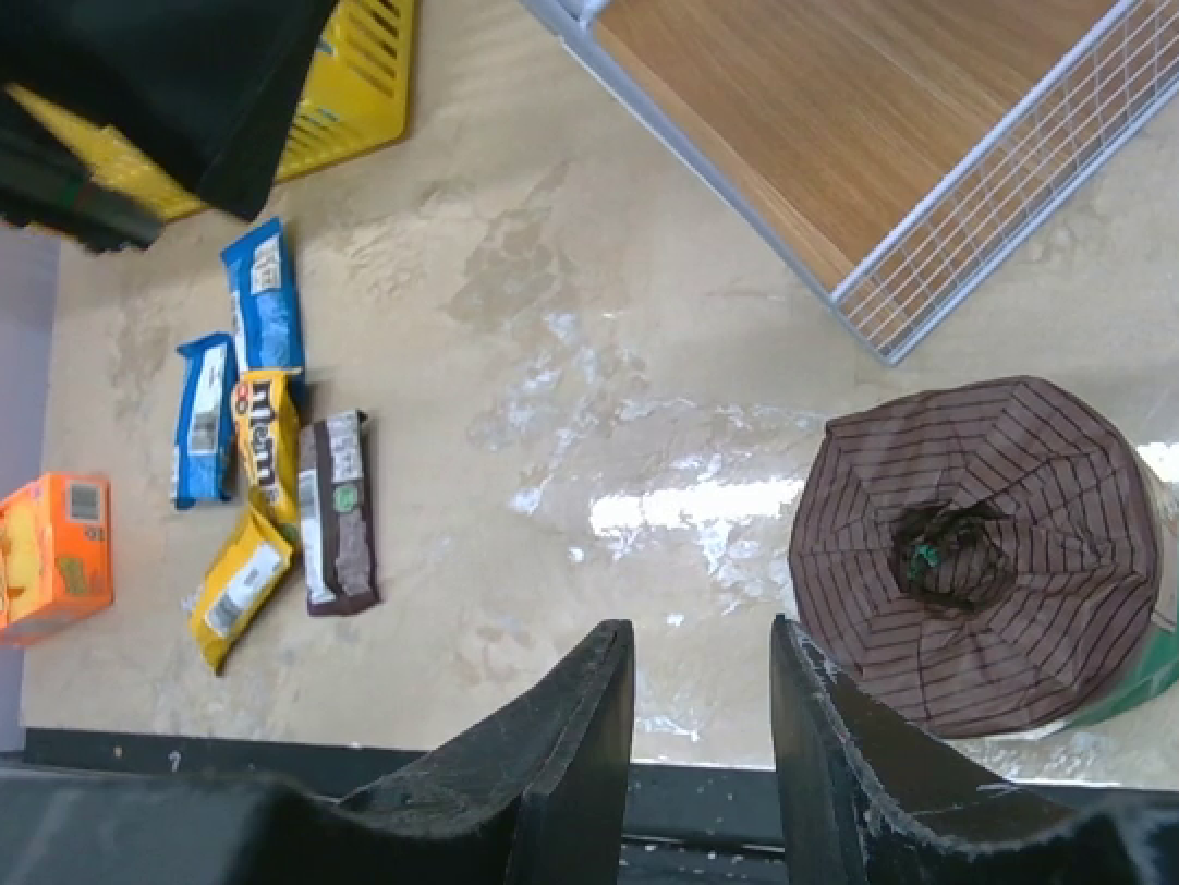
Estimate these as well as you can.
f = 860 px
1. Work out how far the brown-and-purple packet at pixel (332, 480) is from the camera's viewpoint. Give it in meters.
0.536 m.
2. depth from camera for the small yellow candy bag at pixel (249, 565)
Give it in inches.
21.6 in.
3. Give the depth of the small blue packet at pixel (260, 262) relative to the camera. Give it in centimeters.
59.0 cm.
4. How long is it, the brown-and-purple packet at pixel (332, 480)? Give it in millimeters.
122 mm.
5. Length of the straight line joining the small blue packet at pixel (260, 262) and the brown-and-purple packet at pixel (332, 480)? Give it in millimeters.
181 mm.
